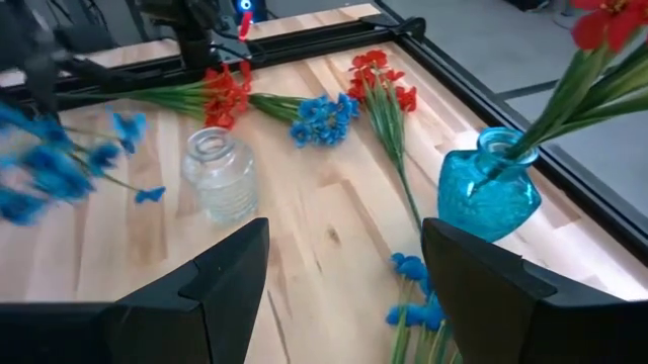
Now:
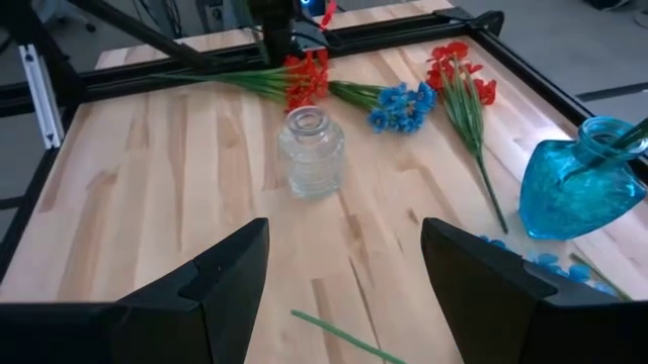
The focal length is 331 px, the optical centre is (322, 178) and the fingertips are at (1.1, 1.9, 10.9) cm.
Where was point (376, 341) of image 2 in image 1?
out of view
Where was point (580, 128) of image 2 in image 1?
[478, 140]
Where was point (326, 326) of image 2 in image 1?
out of view
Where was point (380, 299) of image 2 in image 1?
[297, 329]
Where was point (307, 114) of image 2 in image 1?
[210, 137]
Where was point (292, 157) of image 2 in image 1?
[195, 183]
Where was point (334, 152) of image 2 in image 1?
[242, 175]
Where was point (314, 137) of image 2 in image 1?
[218, 160]
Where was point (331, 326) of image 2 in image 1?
out of view
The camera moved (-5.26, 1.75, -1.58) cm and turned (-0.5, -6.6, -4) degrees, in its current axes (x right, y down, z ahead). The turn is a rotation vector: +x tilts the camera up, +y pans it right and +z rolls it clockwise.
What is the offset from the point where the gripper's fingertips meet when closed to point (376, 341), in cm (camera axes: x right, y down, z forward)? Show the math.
Match in image 1: out of view, so can't triangulate
Depth ~ 28.7 cm
Right of the camera ~ 4.8 cm
Down from the camera ~ 14.3 cm
Offset = (right, down, depth) - fingertips = (4.8, 14.3, 28.7) - (1.1, 1.9, 10.9) = (3.7, 12.4, 17.8) cm
Is that point where the fingertips would close? no
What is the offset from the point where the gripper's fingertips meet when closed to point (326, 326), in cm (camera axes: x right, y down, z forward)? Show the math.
Match in image 1: out of view, so can't triangulate
Depth ~ 29.0 cm
Right of the camera = (x - centre x) * depth / focal length = (326 - 322) * 29.0 / 331 = 0.4 cm
Down from the camera = (y - centre y) * depth / focal length = (326 - 178) * 29.0 / 331 = 13.0 cm
Offset = (right, down, depth) - fingertips = (0.4, 13.0, 29.0) - (1.1, 1.9, 10.9) = (-0.7, 11.1, 18.1) cm
Is that point where the fingertips would close? no
